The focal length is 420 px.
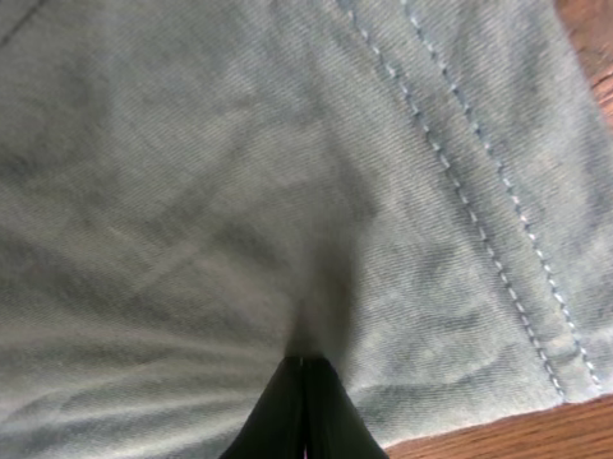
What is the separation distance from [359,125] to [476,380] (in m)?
0.06

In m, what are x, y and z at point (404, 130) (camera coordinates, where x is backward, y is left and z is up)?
(-0.071, -0.017, 0.017)

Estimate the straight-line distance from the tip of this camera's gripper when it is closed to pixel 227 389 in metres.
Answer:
0.02

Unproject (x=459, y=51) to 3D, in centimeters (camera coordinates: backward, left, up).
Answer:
(-6.4, -2.4, 2.8)

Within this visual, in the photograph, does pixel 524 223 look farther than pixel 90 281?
No

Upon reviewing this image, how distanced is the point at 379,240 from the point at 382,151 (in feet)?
0.06

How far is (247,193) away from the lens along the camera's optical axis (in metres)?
0.08

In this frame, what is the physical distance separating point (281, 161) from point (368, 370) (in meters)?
0.05

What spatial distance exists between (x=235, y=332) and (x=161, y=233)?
0.091 feet

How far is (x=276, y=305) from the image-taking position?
0.298 feet

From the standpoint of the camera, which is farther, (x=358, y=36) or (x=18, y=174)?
(x=18, y=174)

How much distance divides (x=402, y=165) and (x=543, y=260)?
0.03 m

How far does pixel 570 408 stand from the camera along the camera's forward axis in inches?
3.58

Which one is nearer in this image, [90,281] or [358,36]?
[358,36]

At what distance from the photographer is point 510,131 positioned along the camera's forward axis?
0.07 metres

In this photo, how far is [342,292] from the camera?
0.281ft

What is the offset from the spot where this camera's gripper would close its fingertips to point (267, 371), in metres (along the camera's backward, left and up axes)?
(-0.004, 0.008, 0.001)

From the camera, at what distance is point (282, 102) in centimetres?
7.3

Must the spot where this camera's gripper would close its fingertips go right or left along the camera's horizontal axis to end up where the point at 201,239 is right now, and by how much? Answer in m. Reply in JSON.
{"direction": "left", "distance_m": 0.021}

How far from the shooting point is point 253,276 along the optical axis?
89 mm

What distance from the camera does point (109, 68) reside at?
74mm

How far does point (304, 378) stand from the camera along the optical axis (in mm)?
84

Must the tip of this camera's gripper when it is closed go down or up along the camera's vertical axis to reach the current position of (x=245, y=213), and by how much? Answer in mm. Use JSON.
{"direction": "up", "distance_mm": 38}

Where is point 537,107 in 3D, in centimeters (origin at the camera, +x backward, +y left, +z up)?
(-6.5, -3.6, 1.9)
